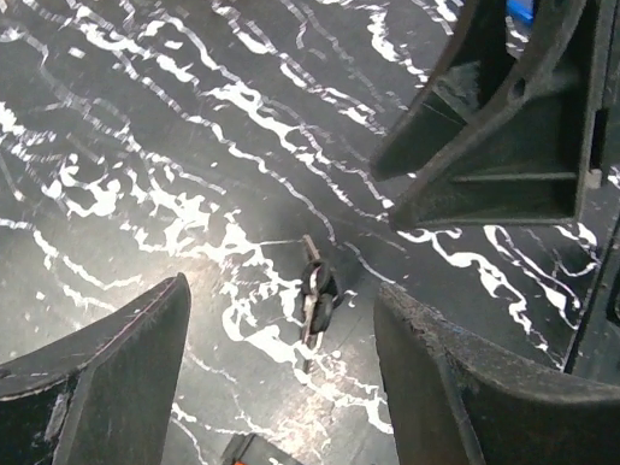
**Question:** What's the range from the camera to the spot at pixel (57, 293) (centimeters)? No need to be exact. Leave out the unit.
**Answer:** 25

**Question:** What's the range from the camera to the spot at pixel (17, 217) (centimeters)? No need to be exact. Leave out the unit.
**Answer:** 26

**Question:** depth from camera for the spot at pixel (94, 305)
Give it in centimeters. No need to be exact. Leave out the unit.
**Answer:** 26

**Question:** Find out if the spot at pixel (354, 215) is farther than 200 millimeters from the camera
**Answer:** yes

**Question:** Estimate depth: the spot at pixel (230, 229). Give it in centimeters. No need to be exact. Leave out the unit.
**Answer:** 30

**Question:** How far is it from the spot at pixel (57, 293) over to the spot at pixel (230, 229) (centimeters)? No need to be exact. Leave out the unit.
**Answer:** 11

